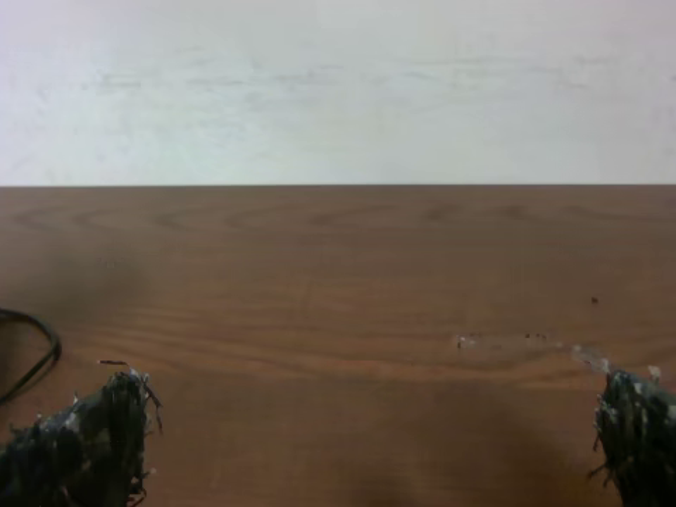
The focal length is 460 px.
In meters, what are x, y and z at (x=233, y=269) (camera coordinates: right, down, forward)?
(-0.101, 0.016, 0.450)

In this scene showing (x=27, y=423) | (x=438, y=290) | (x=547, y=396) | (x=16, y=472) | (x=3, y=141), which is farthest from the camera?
(x=3, y=141)

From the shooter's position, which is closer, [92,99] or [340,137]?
[340,137]

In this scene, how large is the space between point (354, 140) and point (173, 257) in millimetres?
253

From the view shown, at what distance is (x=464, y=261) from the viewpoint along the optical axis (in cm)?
42.9

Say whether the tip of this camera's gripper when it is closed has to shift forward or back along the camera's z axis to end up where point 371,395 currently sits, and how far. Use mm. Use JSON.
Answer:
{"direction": "forward", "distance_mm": 208}

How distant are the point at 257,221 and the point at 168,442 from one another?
0.292 metres

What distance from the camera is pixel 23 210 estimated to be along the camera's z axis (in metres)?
0.616

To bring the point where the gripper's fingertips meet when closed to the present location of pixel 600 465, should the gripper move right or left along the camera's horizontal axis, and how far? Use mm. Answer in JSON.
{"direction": "right", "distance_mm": 141}

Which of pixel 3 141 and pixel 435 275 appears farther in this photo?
pixel 3 141

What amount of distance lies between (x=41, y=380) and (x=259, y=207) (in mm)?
292

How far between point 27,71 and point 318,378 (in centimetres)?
57.6

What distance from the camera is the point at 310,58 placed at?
528mm

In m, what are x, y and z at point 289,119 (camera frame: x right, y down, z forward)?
(-0.059, -0.166, 0.568)

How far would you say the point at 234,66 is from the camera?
0.550 m

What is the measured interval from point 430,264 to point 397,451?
7.96 inches

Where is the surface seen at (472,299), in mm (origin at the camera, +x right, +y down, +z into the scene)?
(113, 38, 378)

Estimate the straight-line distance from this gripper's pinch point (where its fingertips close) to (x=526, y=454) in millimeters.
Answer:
207

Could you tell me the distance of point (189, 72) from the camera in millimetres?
564

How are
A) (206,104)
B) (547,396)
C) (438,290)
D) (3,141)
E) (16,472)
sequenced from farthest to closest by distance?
1. (3,141)
2. (206,104)
3. (438,290)
4. (547,396)
5. (16,472)

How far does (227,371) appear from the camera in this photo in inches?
13.17

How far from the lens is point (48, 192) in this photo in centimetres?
66.3

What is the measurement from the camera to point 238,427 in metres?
0.292

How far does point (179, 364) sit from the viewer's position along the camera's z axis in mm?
345

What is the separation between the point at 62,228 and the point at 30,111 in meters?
0.195

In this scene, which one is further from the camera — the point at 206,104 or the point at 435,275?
the point at 206,104

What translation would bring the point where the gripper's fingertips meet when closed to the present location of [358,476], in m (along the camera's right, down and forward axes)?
(0.007, 0.090, 0.159)
